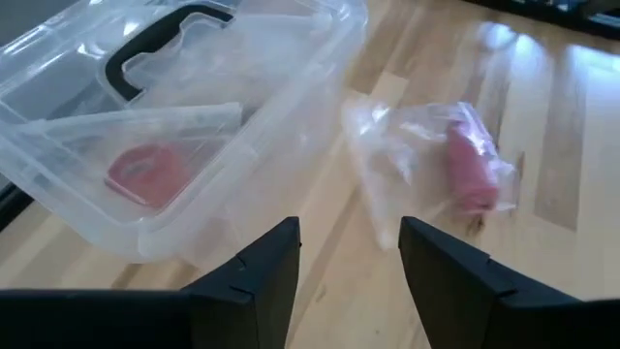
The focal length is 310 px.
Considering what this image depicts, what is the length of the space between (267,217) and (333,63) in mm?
169

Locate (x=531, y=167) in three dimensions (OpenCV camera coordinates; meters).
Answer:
(0.256, -0.012, 0.363)

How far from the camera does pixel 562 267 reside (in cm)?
30.7

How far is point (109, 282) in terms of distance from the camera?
0.29 meters

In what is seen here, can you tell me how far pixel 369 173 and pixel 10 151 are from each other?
0.30 metres

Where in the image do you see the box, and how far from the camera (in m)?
(218,179), 0.176 m

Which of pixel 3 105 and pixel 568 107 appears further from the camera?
pixel 568 107

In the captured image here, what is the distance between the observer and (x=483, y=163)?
33.9cm

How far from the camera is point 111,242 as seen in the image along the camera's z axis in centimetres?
15.8

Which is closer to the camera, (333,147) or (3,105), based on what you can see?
(3,105)

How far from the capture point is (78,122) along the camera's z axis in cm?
18.9

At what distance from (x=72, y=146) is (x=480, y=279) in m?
0.22

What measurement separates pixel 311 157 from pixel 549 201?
0.27 meters

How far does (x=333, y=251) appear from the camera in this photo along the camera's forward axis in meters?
0.31

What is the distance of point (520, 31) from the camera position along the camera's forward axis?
19.18 inches

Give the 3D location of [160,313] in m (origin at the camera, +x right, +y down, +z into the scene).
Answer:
(-0.017, 0.016, 0.036)

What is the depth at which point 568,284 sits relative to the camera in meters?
0.30
